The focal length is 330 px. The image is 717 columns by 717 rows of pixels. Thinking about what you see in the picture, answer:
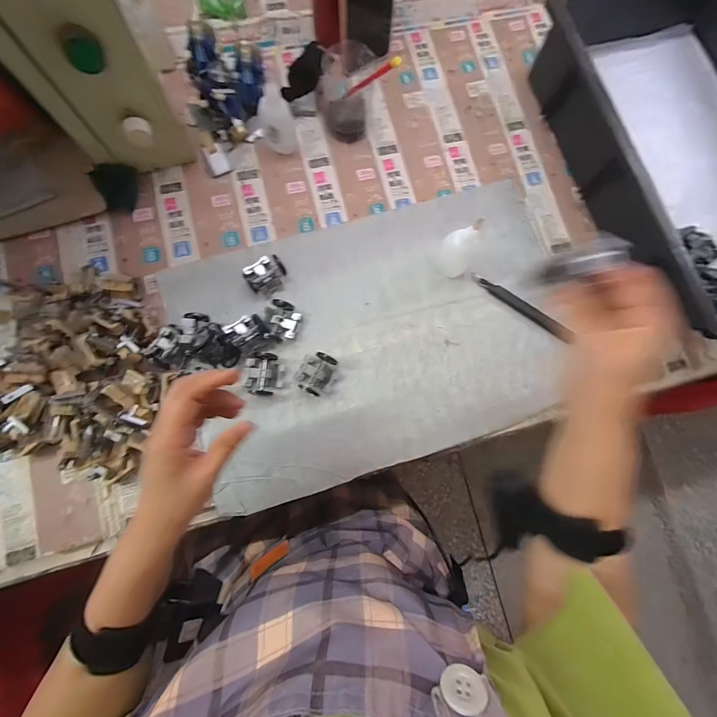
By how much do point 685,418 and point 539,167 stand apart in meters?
1.16

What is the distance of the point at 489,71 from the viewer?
1.569ft

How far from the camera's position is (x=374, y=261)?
1.403ft

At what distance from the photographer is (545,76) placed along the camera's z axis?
1.443ft

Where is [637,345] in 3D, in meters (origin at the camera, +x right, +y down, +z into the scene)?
(0.200, -0.009, 0.236)

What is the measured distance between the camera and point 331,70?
406 mm

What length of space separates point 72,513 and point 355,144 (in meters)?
0.55

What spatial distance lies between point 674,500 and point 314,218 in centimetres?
147.1

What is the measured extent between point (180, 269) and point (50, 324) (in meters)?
0.14

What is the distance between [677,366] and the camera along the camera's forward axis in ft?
1.41

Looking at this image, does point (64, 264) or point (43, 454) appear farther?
point (64, 264)

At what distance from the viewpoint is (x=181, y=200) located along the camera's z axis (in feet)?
1.37

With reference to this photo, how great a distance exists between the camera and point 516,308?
0.42 metres

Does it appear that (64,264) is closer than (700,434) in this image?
Yes

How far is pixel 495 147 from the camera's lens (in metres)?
0.46

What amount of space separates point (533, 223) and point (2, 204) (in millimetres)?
778

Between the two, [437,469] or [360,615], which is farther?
[437,469]

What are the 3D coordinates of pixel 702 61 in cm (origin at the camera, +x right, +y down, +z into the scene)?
(48.9, -42.3, 46.9)

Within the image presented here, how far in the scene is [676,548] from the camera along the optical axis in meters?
1.07

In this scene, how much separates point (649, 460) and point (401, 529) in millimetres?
1169

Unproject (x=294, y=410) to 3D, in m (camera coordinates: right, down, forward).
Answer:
(-0.074, 0.061, 0.381)

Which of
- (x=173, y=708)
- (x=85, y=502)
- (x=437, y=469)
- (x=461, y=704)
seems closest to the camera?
(x=461, y=704)

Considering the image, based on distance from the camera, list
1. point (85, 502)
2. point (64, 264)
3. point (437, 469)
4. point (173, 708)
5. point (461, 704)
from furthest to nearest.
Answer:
point (437, 469) > point (64, 264) > point (85, 502) > point (173, 708) > point (461, 704)
